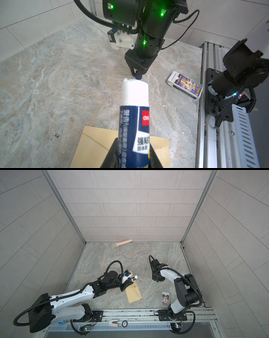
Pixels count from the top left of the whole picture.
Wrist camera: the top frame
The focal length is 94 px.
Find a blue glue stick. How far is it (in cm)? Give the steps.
Position in the image: (134, 113)
Edge pixels: (119, 123), (149, 123)
Size in the image = 149 − 119 = 30 px
Actual size ≈ 2.3 cm
Distance from the camera = focal length × actual size ÷ size in the image = 94 × 2.3 ÷ 30 = 7.2 cm
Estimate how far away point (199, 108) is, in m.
0.303
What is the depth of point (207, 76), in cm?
36.1
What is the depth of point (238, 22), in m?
0.415
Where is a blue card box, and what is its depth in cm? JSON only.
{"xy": [186, 85], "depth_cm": 32.0}
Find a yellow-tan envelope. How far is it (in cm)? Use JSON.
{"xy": [93, 145], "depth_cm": 22.6}
